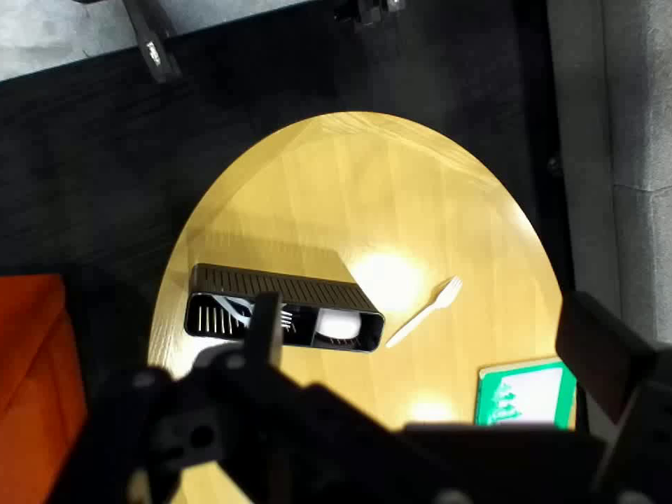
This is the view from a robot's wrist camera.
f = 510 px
From the camera's point of view, is point (145,407) or point (149,125) farther away?
=> My answer is point (149,125).
Give me the depth of point (582,148).
=> Roughly 1153 mm from the viewpoint.
quick check: point (435,228) or point (642,401) closer to cam?
=> Point (642,401) is closer.
